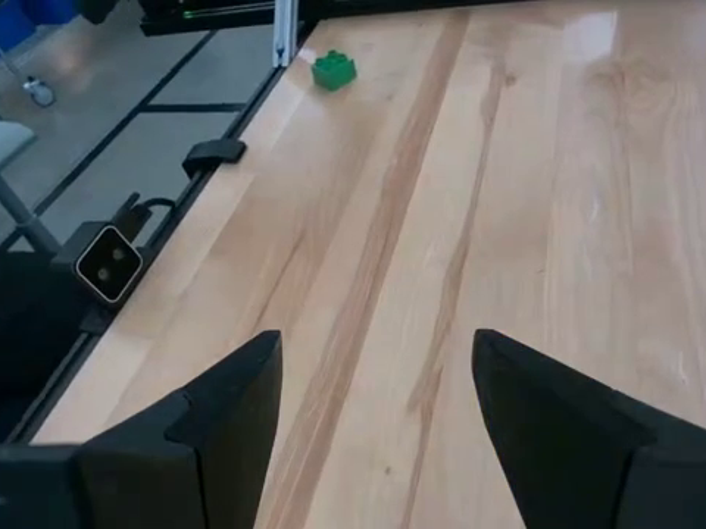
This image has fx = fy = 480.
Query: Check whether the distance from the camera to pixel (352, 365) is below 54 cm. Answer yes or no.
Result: yes
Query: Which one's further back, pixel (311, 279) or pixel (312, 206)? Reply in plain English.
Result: Out of pixel (311, 279) and pixel (312, 206), the one further from the camera is pixel (312, 206).
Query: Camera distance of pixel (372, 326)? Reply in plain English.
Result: Pixel (372, 326) sits 28 cm from the camera.
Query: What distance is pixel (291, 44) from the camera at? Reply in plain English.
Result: Pixel (291, 44) lies at roughly 53 cm from the camera.
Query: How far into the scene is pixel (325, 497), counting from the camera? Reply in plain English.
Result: From where the picture was taken, pixel (325, 497) is about 23 cm away.
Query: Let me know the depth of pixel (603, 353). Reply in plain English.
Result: In camera coordinates, pixel (603, 353) has a depth of 25 cm.
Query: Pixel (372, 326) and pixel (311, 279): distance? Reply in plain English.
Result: Measured in 3D, the distance from pixel (372, 326) to pixel (311, 279) is 6 cm.
